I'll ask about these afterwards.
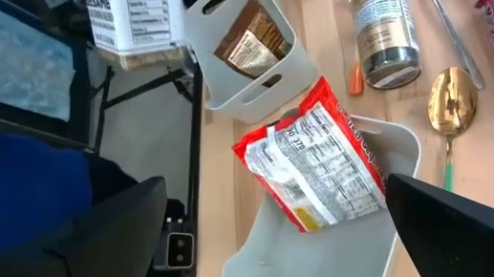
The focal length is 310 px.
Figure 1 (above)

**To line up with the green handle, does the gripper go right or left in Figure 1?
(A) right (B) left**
A

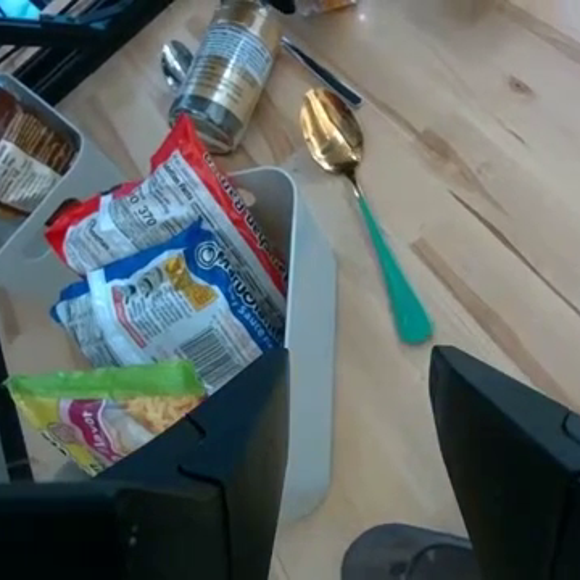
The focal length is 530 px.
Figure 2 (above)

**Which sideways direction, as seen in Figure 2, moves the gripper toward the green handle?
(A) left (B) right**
B

